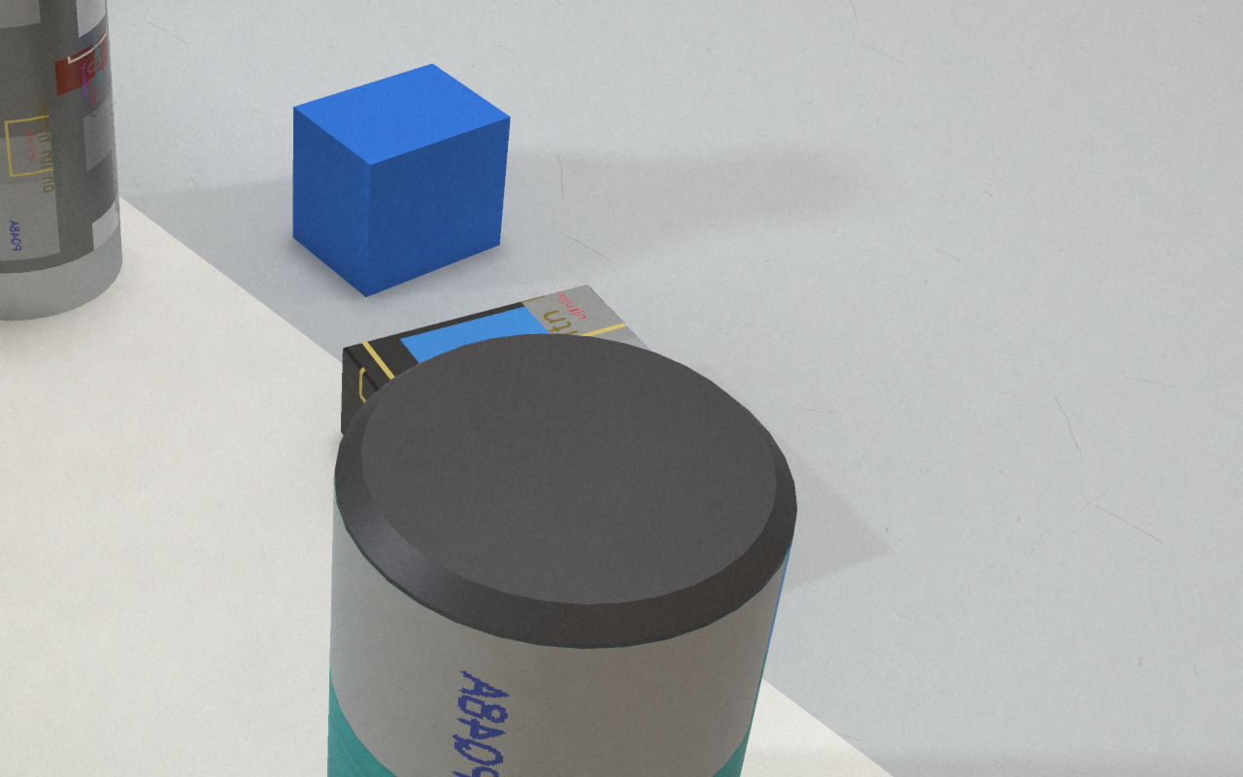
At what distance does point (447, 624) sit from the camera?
0.278m

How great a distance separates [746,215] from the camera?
574 mm

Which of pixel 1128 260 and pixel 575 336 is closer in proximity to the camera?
pixel 575 336

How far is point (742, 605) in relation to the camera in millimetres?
287

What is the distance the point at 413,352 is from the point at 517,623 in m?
0.188

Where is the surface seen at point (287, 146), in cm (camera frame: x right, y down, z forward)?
(-10.1, -7.3, 57.7)

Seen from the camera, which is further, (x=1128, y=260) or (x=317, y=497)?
(x=1128, y=260)

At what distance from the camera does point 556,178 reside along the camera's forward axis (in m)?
0.579

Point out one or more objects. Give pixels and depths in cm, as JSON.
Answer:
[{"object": "block", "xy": [398, 177], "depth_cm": 50.4}]

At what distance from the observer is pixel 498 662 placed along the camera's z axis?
0.915 ft

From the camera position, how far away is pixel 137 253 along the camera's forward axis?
52.2 cm

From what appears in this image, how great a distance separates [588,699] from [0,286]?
264mm

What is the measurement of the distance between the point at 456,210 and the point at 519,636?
10.51 inches

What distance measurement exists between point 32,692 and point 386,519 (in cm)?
14.6

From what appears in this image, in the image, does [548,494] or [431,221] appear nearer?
[548,494]

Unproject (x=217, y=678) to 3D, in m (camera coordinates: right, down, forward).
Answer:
(-0.086, 0.061, 0.403)

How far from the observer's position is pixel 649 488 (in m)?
0.298

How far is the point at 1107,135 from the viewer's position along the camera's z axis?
2.096 ft
